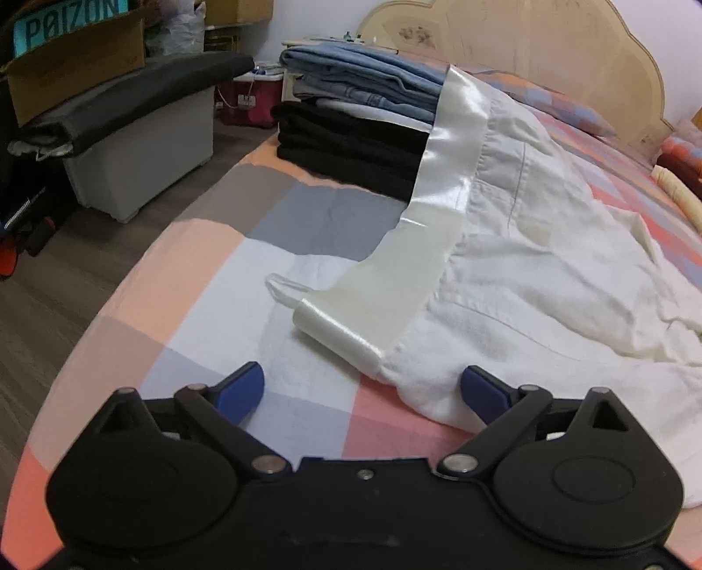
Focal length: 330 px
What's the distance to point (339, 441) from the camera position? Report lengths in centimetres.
12.8 centimetres.
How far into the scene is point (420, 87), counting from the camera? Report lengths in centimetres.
26.0 centimetres.
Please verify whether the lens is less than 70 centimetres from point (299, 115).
Yes.
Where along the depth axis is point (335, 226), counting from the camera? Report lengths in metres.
0.232 metres.
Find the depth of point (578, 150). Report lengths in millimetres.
757 millimetres.
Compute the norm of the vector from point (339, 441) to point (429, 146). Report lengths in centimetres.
24.1 centimetres.
